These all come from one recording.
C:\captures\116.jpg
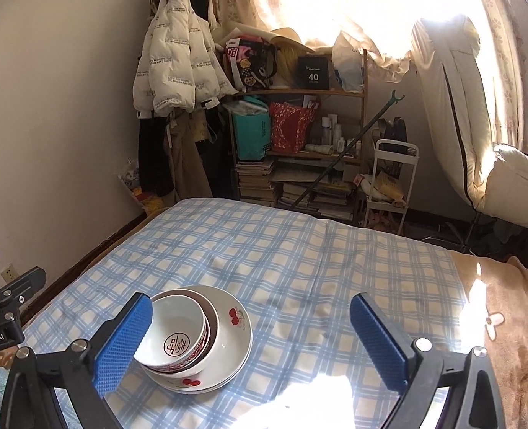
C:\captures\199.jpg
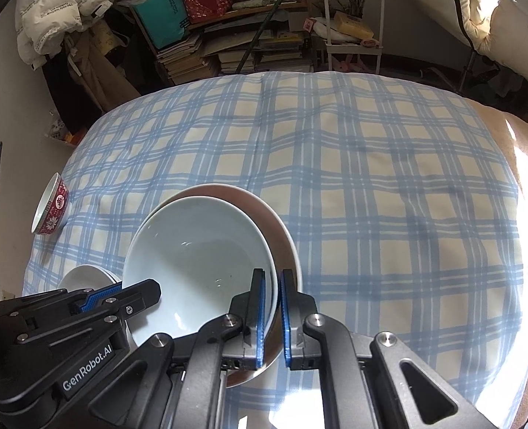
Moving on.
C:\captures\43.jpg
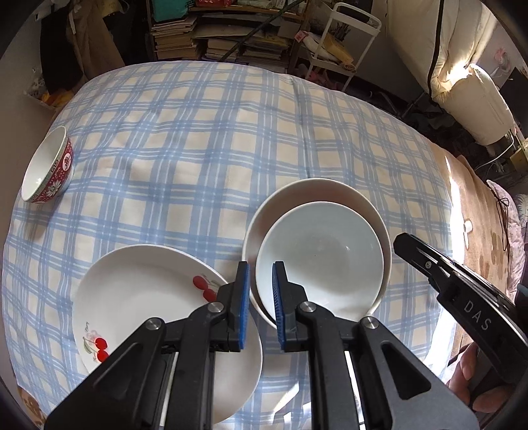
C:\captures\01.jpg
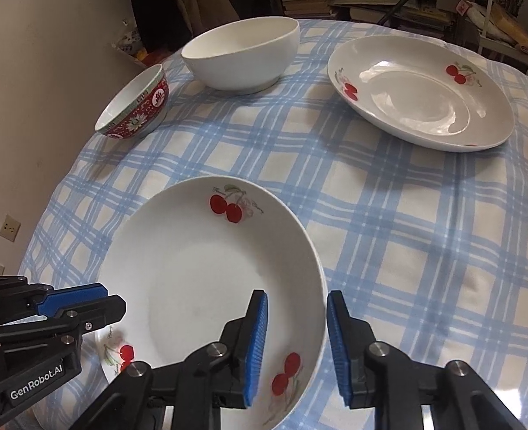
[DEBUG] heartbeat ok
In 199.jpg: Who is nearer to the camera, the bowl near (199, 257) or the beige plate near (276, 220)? the beige plate
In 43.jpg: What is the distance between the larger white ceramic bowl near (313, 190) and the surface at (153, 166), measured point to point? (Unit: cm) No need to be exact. 17 cm
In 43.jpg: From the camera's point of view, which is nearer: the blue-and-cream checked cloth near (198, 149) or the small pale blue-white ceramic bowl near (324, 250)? the small pale blue-white ceramic bowl
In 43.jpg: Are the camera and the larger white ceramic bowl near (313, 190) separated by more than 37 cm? no
